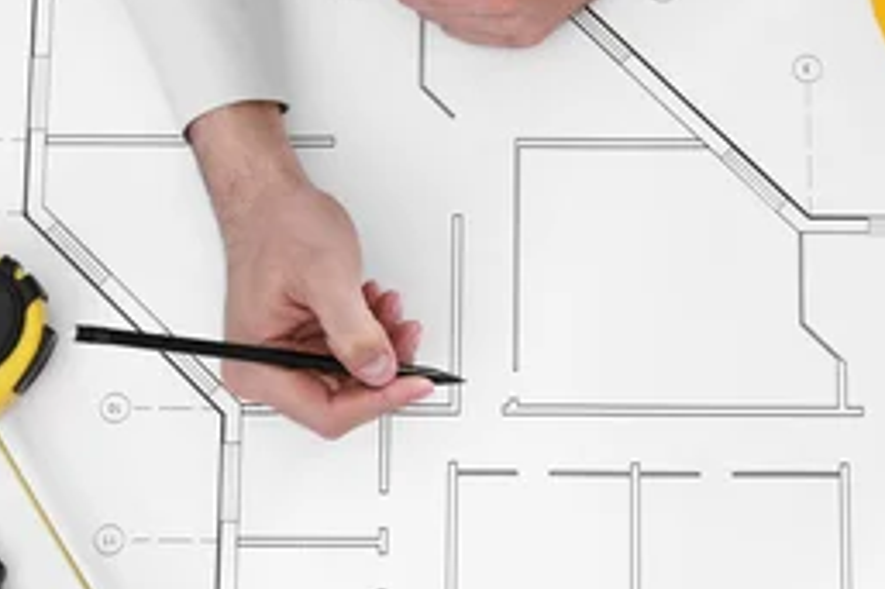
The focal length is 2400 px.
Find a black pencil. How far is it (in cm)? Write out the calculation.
Position in the image: (239, 353)
Edges: (77, 332), (463, 380)
Span in pixels = √((463 - 77)² + (380 - 332)²) = 389 px
Real span ≈ 18.0 cm
Depth = focal length · real span / span in pixels = 2400 · 18.0 / 389 = 111.1 cm
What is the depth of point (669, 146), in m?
1.193
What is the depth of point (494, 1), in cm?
116.9
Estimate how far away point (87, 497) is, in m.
1.161
